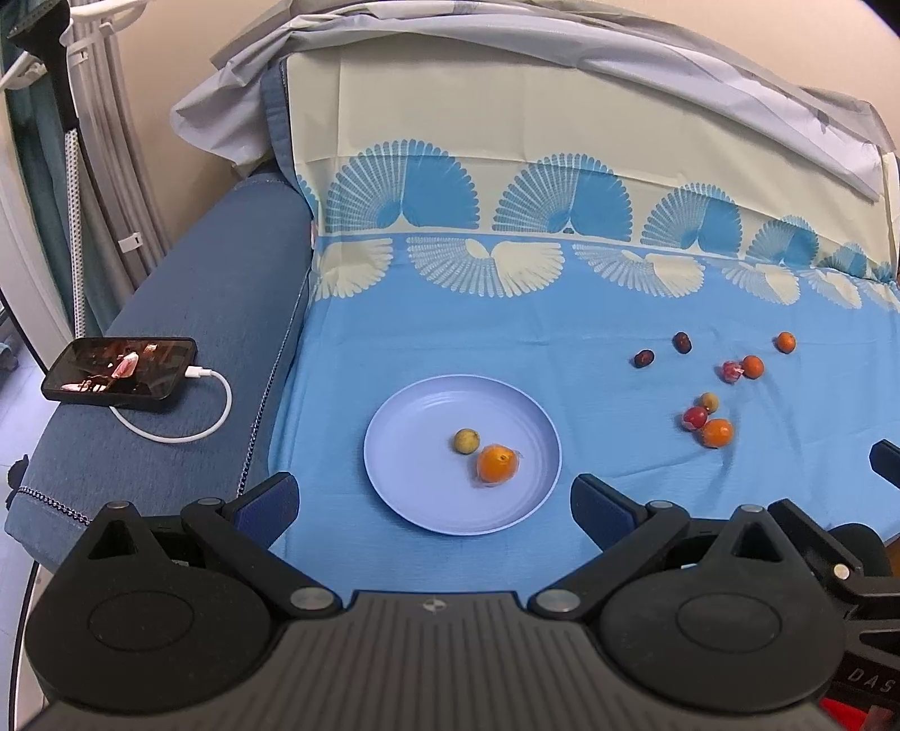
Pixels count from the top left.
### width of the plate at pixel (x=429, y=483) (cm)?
19.9 cm

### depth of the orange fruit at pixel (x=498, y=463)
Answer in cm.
38.8 cm

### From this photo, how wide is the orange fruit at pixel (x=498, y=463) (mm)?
40 mm

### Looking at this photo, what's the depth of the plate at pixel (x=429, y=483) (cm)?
40.6 cm

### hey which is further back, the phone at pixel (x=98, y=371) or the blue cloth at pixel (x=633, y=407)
the blue cloth

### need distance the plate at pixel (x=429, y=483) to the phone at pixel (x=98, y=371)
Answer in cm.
33.4 cm

